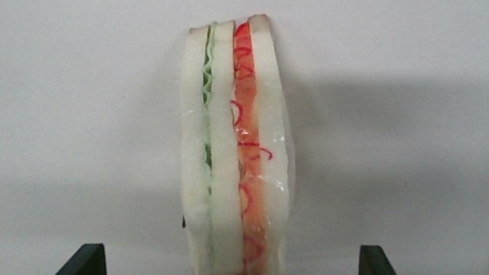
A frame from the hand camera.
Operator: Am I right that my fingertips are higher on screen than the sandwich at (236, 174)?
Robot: No
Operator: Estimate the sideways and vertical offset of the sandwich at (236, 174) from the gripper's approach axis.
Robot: 0.1 cm left / 2.2 cm up
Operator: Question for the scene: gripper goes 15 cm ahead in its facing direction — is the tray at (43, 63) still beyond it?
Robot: No
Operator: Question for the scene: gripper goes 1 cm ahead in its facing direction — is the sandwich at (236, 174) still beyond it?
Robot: Yes
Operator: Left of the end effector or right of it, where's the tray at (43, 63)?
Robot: Left
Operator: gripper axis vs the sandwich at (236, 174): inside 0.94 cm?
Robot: No
